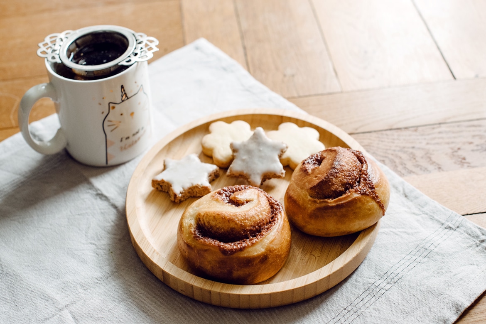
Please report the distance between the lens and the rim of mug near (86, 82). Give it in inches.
Roughly 21.1 inches.

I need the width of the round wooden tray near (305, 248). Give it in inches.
I'd estimate 7.6 inches.

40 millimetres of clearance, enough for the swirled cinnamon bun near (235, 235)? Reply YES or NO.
NO

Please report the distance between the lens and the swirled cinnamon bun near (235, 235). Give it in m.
About 0.488 metres from the camera.

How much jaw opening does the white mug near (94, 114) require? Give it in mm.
I'd estimate 113 millimetres.

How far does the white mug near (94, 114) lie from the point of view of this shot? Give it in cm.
56.0 centimetres or so.

